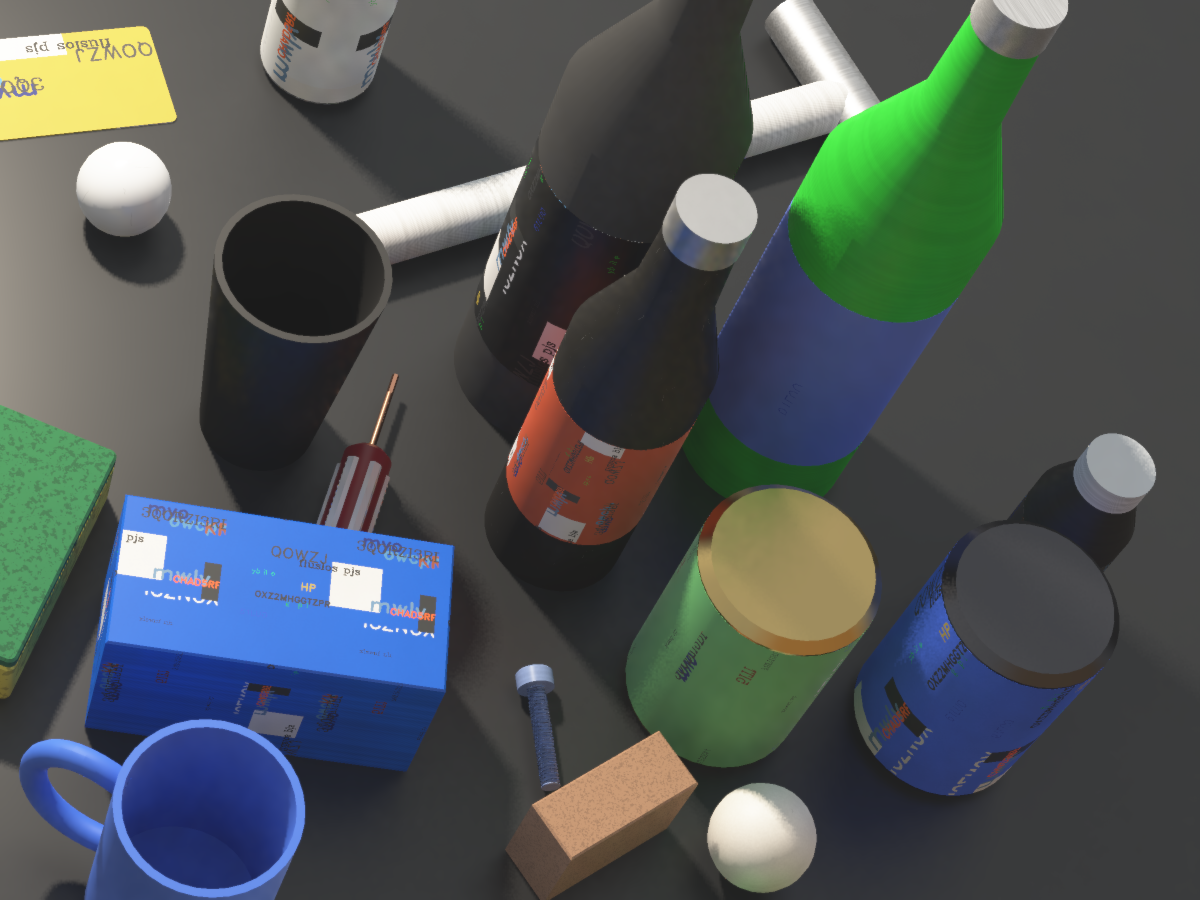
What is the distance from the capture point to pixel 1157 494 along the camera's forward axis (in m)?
1.241

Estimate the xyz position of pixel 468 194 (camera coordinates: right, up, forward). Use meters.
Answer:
(-0.058, 0.112, 1.192)

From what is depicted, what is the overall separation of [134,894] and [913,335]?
1.215 ft

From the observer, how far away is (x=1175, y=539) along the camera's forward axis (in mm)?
1230

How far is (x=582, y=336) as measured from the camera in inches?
40.04

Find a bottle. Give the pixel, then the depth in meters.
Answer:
(620, 397), 1.012 meters

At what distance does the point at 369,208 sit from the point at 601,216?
0.201 meters

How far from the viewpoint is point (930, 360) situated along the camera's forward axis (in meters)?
1.246

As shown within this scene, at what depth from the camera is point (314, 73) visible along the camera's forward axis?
1.206 metres

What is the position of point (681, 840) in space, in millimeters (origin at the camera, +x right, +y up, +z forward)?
(33, -156, 1085)

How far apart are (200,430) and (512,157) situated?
0.213 m

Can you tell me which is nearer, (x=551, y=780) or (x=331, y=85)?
(x=551, y=780)

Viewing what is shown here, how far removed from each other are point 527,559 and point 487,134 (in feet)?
0.758

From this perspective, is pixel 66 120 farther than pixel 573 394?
Yes

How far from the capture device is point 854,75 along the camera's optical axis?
1.289m

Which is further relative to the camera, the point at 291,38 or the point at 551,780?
the point at 291,38

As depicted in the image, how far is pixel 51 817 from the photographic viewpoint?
990 mm

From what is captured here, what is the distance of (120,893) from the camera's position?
3.113ft
